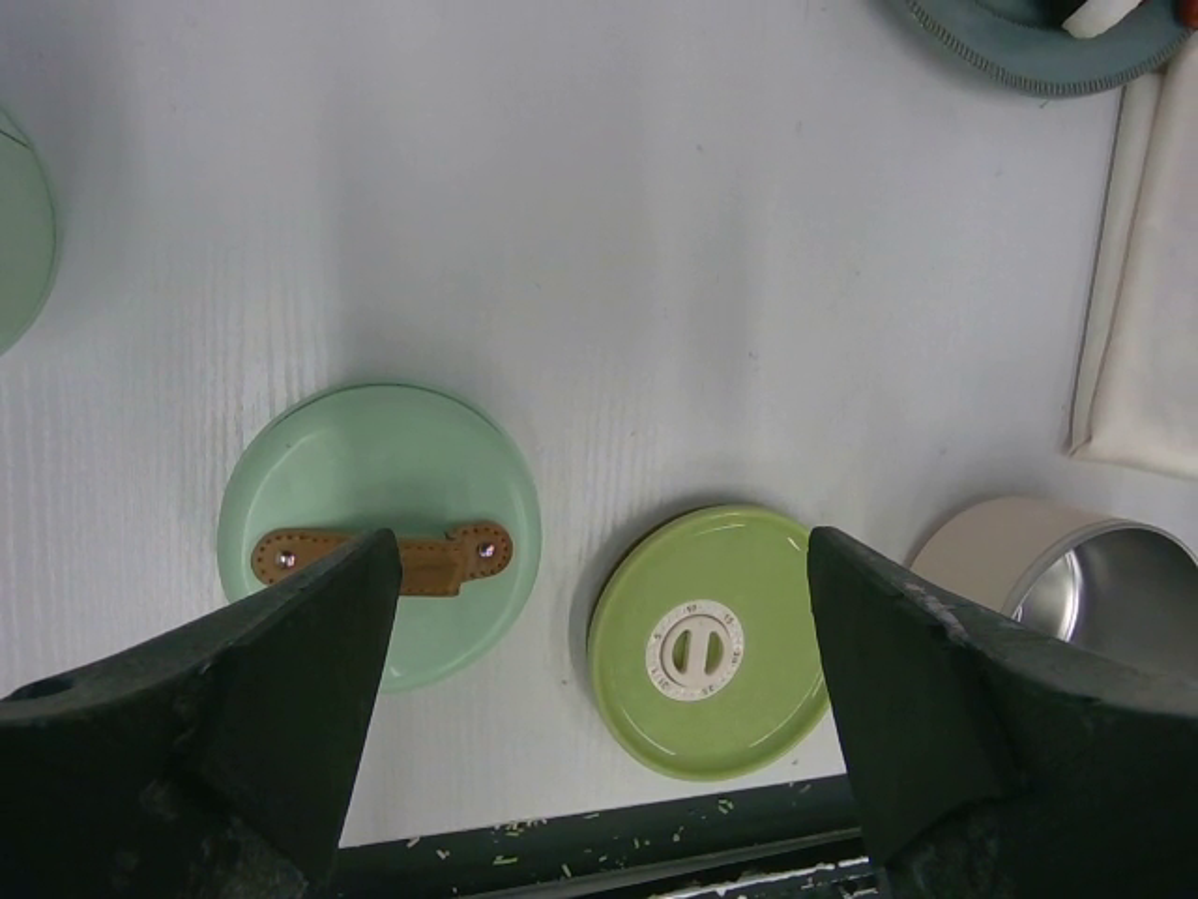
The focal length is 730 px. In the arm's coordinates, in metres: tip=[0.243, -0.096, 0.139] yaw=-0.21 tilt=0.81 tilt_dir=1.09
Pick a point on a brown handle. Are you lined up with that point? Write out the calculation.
Brown handle: at (476, 551)
Going straight down, the gripper lands at: (514, 471)
Offset right in the picture ≈ -0.014 m
Offset up in the picture ≈ -0.025 m
Picture right, in the arm's axes = (cos(yaw), sin(yaw)) = (cos(-0.21), sin(-0.21)) = (0.978, -0.208)
Picture up, in the arm's axes = (-sin(yaw), cos(yaw)) = (0.208, 0.978)
Move = offset right · picture right + offset up · picture up = -0.014 · (0.978, -0.208) + (-0.025) · (0.208, 0.978) = (-0.019, -0.022) m
Goal = tip + move = (0.243, -0.096) + (-0.019, -0.022) = (0.224, -0.118) m
Length of the move = √((-0.019)² + (-0.022)²) = 0.029 m
Lined up (within 0.02 m)? 0.029 ≥ 0.02, so no
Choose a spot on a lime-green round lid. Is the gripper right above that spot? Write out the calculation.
Lime-green round lid: at (704, 650)
Going straight down, the gripper lands at: (514, 471)
Offset right in the picture ≈ 0.077 m
Offset up in the picture ≈ -0.078 m
Picture right, in the arm's axes = (cos(yaw), sin(yaw)) = (cos(-0.21), sin(-0.21)) = (0.978, -0.208)
Picture up, in the arm's axes = (-sin(yaw), cos(yaw)) = (0.208, 0.978)
Move = offset right · picture right + offset up · picture up = 0.077 · (0.978, -0.208) + (-0.078) · (0.208, 0.978) = (0.059, -0.092) m
Goal = tip + move = (0.243, -0.096) + (0.059, -0.092) = (0.302, -0.188) m
Length of the move = √(0.059² + (-0.092)²) = 0.109 m
Lined up (within 0.02 m)? 0.109 ≥ 0.02, so no
